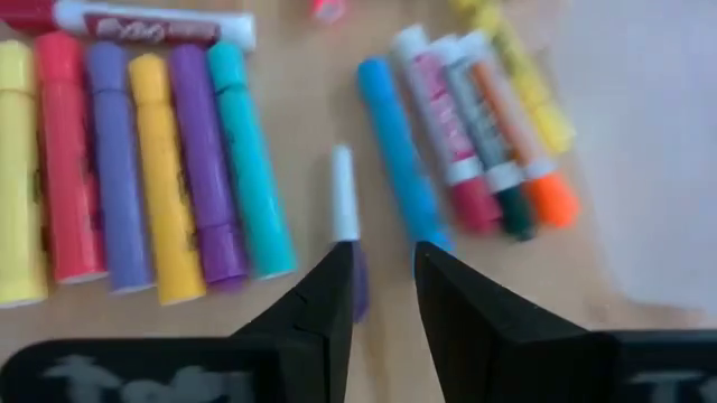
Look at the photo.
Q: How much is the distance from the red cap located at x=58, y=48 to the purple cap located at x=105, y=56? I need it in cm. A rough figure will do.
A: Approx. 2 centimeters
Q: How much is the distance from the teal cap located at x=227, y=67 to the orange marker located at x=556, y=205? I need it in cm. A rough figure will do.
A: Approx. 18 centimeters
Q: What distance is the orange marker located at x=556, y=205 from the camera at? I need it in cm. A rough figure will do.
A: Approx. 19 centimeters
